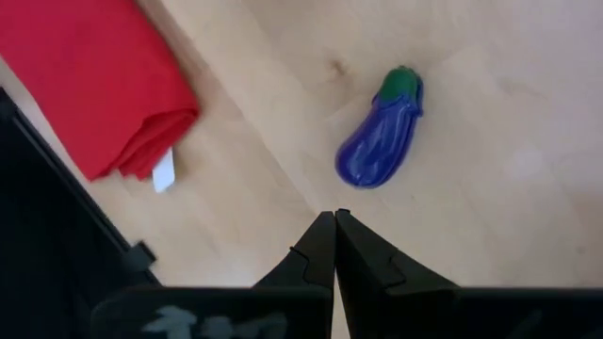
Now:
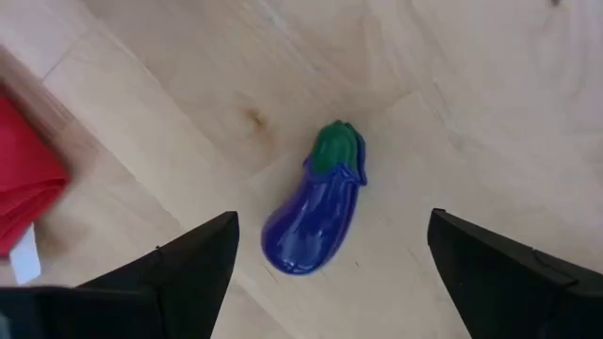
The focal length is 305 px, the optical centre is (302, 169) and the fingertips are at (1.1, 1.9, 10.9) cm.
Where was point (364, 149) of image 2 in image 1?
[422, 88]
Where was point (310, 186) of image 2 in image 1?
[377, 112]
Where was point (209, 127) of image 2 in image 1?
[302, 75]
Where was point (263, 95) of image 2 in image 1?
[345, 49]
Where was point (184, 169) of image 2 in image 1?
[280, 107]
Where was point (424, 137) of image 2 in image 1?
[476, 82]
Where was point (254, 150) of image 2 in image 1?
[335, 93]
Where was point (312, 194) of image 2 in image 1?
[378, 117]
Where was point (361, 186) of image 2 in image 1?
[418, 116]
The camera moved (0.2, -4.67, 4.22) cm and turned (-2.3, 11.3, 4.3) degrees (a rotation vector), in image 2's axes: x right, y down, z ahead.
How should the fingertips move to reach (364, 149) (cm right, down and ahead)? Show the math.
Match in image 1: (422, 88)
Lens distortion: small
With the camera's turn undone = (422, 88) rotated by (2.3, -11.3, -4.3) degrees = (351, 73)
Parallax in y = 73 − 149 = -76 px
Pixels from centre = 73 − 169 = -96 px
Depth = (focal length × move down − pixels from centre × move ahead) / parallax = (305 × (-4.67) − (-96) × 4.22) / (-76) = (-1424.35 − (-405.12)) / (-76) = -1019.23 / (-76) = 13.4 cm
Right of the camera = (x − centre x) × depth / focal length = (364 − 302) × 13.4 / 305 = 2.7 cm
Down from the camera = (y − centre y) × depth / focal length = (149 − 169) × 13.4 / 305 = -0.9 cm
Offset = (right, down, depth) − fingertips = (2.7, -0.9, 13.4) − (1.1, 1.9, 10.9) = (1.6, -2.8, 2.5) cm
Between the fingers? no
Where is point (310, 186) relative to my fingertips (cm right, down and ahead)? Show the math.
Match in image 1: (377, 112)
Lens distortion: small
With the camera's turn undone = (377, 112) rotated by (2.3, -11.3, -4.3) degrees = (311, 98)
Parallax in y = 98 − 186 = -88 px
Pixels from centre = 98 − 169 = -71 px
Depth = (focal length × move down − pixels from centre × move ahead) / parallax = (305 × (-4.67) − (-71) × 4.22) / (-88) = (-1424.35 − (-299.62)) / (-88) = -1124.73 / (-88) = 12.8 cm
Right of the camera = (x − centre x) × depth / focal length = (310 − 302) × 12.8 / 305 = 0.3 cm
Down from the camera = (y − centre y) × depth / focal length = (186 − 169) × 12.8 / 305 = 0.7 cm
Offset = (right, down, depth) − fingertips = (0.3, 0.7, 12.8) − (1.1, 1.9, 10.9) = (-0.8, -1.2, 1.9) cm
Between the fingers? no
